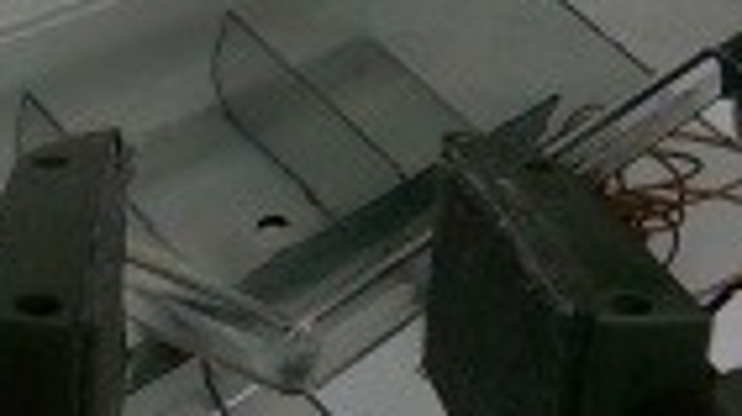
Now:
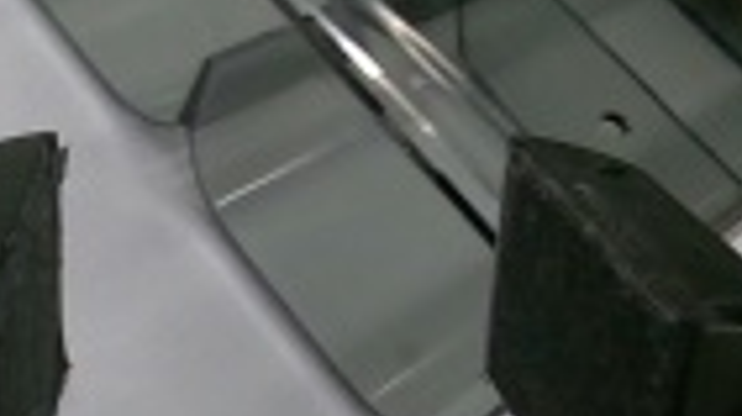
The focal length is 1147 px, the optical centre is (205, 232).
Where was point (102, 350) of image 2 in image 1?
out of view
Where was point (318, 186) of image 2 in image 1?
out of view
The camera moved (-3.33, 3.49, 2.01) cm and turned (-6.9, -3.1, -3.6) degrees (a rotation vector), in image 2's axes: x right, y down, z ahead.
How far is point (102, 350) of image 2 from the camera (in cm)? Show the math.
Same point in image 1: out of view, so can't triangulate
Depth by eye ~ 16.2 cm
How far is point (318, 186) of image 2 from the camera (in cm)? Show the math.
Same point in image 1: out of view, so can't triangulate
Depth by eye ~ 14.9 cm
